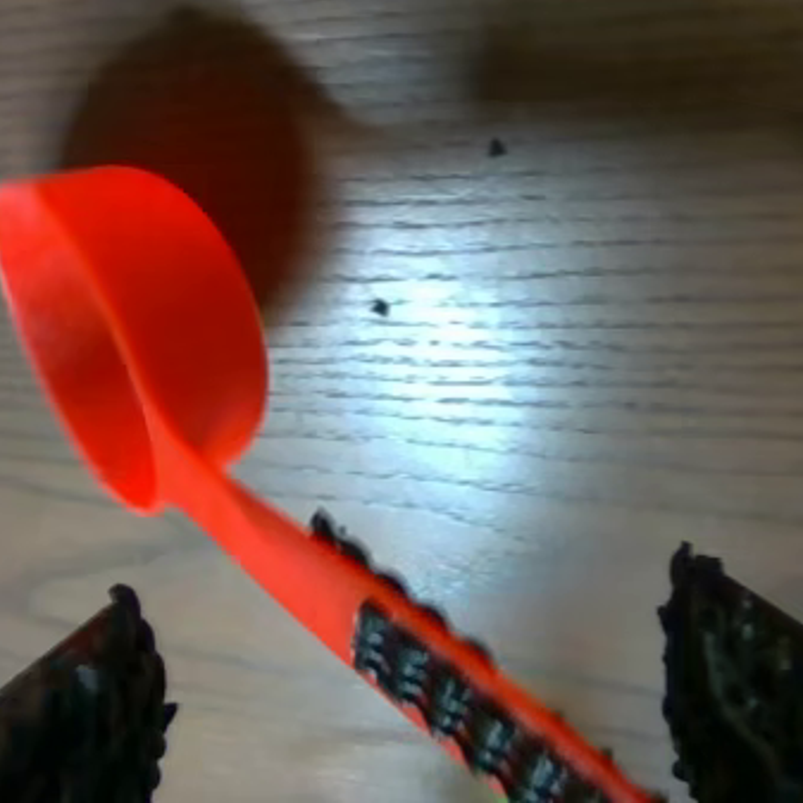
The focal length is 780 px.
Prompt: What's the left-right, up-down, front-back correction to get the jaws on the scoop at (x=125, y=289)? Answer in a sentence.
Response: The displacement from the fingertips to the scoop at (x=125, y=289) in the end-effector frame is 4.1 cm left, 3.2 cm up and 4.3 cm forward.

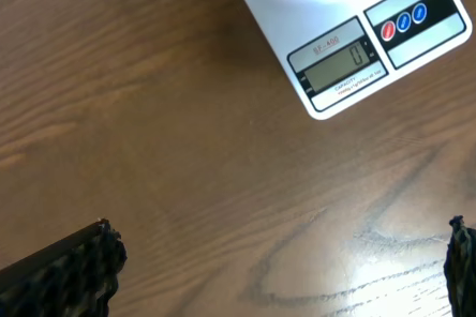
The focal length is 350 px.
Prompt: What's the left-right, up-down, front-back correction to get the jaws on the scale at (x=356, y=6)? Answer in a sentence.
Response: The displacement from the fingertips to the scale at (x=356, y=6) in the end-effector frame is 5.7 cm right, 3.4 cm up and 22.5 cm forward.

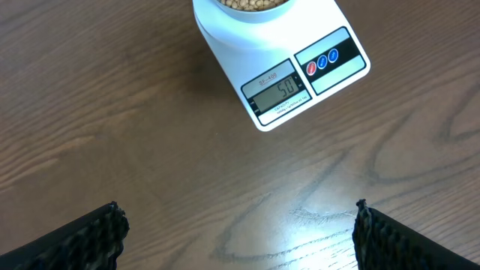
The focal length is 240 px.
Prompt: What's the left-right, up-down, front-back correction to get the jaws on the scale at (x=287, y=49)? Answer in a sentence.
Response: The displacement from the fingertips to the scale at (x=287, y=49) in the end-effector frame is 5.3 cm right, 3.8 cm up and 22.6 cm forward.

